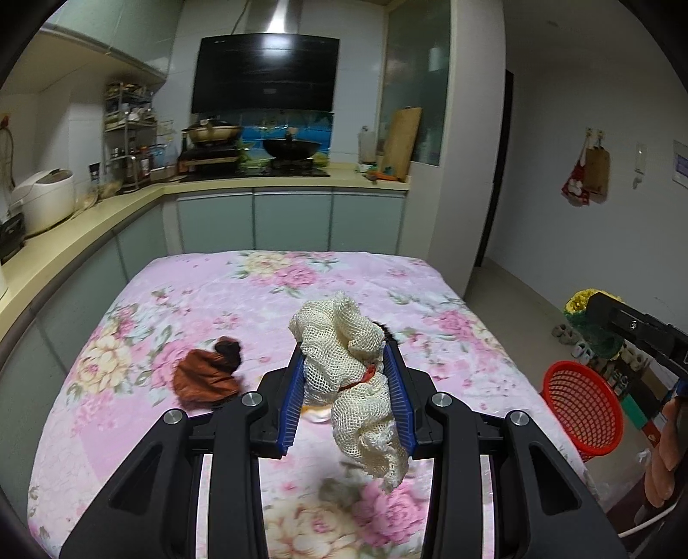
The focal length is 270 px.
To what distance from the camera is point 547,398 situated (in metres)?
0.280

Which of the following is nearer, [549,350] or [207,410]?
[207,410]

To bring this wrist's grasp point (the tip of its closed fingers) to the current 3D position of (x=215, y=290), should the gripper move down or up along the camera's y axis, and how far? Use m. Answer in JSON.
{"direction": "up", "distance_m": 0.026}

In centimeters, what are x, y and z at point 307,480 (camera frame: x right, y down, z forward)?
(-3.2, 17.1, 18.6)

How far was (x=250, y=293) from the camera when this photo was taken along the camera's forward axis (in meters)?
0.428

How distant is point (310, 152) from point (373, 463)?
1.421 m

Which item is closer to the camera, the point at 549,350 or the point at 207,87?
the point at 207,87

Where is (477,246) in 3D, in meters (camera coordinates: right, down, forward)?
(0.679, -0.199, 1.212)

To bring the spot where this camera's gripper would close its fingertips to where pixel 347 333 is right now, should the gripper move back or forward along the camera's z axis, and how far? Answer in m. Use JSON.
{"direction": "back", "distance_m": 0.020}

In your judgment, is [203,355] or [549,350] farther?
[549,350]

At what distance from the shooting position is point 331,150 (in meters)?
1.562

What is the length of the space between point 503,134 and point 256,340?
2.591 metres

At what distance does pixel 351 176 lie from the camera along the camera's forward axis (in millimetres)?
1324

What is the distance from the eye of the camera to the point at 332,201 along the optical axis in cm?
118.9

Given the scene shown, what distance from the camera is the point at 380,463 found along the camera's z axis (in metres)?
0.092

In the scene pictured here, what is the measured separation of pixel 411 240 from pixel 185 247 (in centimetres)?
110.1

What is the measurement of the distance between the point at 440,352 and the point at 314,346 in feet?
0.945

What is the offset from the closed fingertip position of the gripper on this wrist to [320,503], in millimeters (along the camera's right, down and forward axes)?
(-19, 147, 35)

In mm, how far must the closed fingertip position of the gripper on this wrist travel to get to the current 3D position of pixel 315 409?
154

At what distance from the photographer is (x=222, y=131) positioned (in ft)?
3.385

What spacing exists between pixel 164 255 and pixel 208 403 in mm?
1077

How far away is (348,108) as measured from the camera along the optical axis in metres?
1.438

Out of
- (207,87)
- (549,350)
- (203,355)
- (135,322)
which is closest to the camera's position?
(203,355)

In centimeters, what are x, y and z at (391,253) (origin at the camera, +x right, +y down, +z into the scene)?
(26.1, -17.8, 142.3)

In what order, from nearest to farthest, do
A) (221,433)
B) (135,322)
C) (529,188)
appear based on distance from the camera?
(221,433), (135,322), (529,188)

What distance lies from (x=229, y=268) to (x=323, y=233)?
2.661 feet

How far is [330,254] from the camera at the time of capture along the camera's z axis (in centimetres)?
58.5
